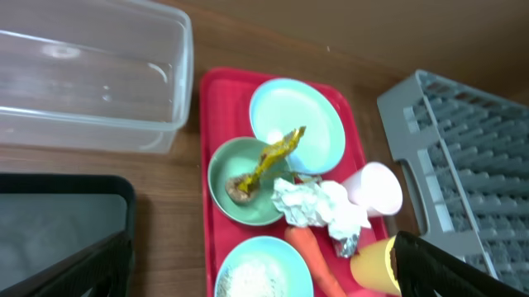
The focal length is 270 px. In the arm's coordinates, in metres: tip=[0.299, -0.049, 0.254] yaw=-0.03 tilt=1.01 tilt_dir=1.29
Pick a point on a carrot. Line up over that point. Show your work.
Carrot: at (300, 238)
Where the gripper would land: (177, 277)
Error right in the picture ≈ 0.144 m
Error up in the picture ≈ 0.050 m
Picture right, in the arm's axes = (cos(yaw), sin(yaw)) = (cos(-0.03), sin(-0.03)) = (1.000, -0.030)
Picture up, in the arm's axes = (-sin(yaw), cos(yaw)) = (0.030, 1.000)
Move = error right × picture right + error up × picture up = 0.144 × (1.000, -0.030) + 0.050 × (0.030, 1.000) = (0.145, 0.046) m
Goal = tip + move = (0.299, -0.049) + (0.145, 0.046) = (0.444, -0.003) m
Distance to move = √(0.145² + 0.046²) = 0.152 m
Lined up before moving (within 0.02 m)? 0.152 ≥ 0.02, so no
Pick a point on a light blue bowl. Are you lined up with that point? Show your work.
Light blue bowl: at (289, 106)
Where the gripper would land: (177, 277)
Error right in the picture ≈ 0.151 m
Error up in the picture ≈ 0.288 m
Picture right, in the arm's axes = (cos(yaw), sin(yaw)) = (cos(-0.03), sin(-0.03)) = (1.000, -0.030)
Picture up, in the arm's axes = (-sin(yaw), cos(yaw)) = (0.030, 1.000)
Move = error right × picture right + error up × picture up = 0.151 × (1.000, -0.030) + 0.288 × (0.030, 1.000) = (0.160, 0.283) m
Goal = tip + move = (0.299, -0.049) + (0.160, 0.283) = (0.459, 0.234) m
Distance to move = √(0.160² + 0.283²) = 0.325 m
Lined up (within 0.02 m)? 0.325 ≥ 0.02, so no
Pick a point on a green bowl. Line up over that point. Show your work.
Green bowl: at (235, 157)
Where the gripper would land: (177, 277)
Error right in the picture ≈ 0.054 m
Error up in the picture ≈ 0.159 m
Picture right, in the arm's axes = (cos(yaw), sin(yaw)) = (cos(-0.03), sin(-0.03)) = (1.000, -0.030)
Picture up, in the arm's axes = (-sin(yaw), cos(yaw)) = (0.030, 1.000)
Move = error right × picture right + error up × picture up = 0.054 × (1.000, -0.030) + 0.159 × (0.030, 1.000) = (0.059, 0.157) m
Goal = tip + move = (0.299, -0.049) + (0.059, 0.157) = (0.358, 0.108) m
Distance to move = √(0.059² + 0.157²) = 0.168 m
Lined up before moving (within 0.02 m)? 0.168 ≥ 0.02, so no
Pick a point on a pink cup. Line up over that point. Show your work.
Pink cup: at (372, 185)
Where the gripper would land: (177, 277)
Error right in the picture ≈ 0.237 m
Error up in the picture ≈ 0.122 m
Picture right, in the arm's axes = (cos(yaw), sin(yaw)) = (cos(-0.03), sin(-0.03)) = (1.000, -0.030)
Picture up, in the arm's axes = (-sin(yaw), cos(yaw)) = (0.030, 1.000)
Move = error right × picture right + error up × picture up = 0.237 × (1.000, -0.030) + 0.122 × (0.030, 1.000) = (0.241, 0.115) m
Goal = tip + move = (0.299, -0.049) + (0.241, 0.115) = (0.540, 0.066) m
Distance to move = √(0.241² + 0.115²) = 0.267 m
Lined up before moving (within 0.02 m)? 0.267 ≥ 0.02, so no
